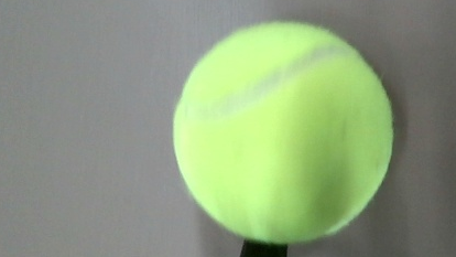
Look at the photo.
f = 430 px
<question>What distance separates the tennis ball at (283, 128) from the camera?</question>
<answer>Around 12.8 cm.</answer>
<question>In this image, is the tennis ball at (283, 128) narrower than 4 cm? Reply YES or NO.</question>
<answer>NO</answer>
